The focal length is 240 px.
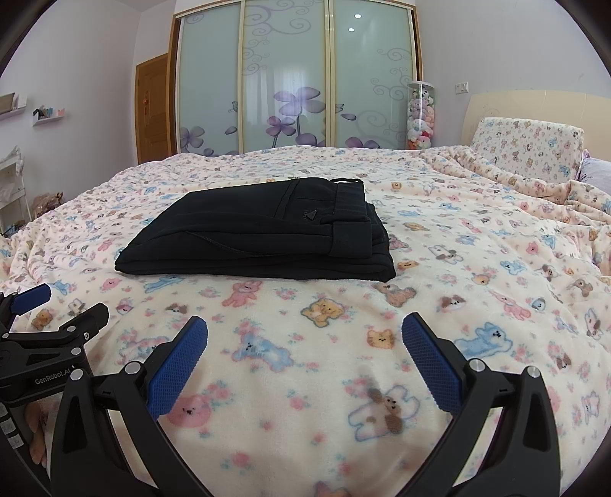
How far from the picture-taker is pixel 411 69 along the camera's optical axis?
1.64m

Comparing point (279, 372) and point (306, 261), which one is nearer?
point (279, 372)

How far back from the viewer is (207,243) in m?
0.23

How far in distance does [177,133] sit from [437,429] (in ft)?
8.90

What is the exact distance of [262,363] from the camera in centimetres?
13.5

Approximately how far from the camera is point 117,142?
211.5 cm

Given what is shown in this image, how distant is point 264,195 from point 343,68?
213.1cm

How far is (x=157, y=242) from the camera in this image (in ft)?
0.78

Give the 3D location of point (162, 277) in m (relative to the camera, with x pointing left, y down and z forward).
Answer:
(0.165, 0.033, 0.235)

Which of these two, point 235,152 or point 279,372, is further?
point 235,152

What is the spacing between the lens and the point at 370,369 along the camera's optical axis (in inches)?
5.19

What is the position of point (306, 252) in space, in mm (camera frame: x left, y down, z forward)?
(-1, 3, 228)

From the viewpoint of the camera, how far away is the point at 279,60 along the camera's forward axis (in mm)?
1672

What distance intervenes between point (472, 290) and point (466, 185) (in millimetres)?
554

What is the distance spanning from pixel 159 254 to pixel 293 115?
2.11 metres

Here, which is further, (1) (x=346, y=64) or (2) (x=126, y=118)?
(2) (x=126, y=118)

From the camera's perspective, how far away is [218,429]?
0.289 feet

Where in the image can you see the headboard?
[535, 105]
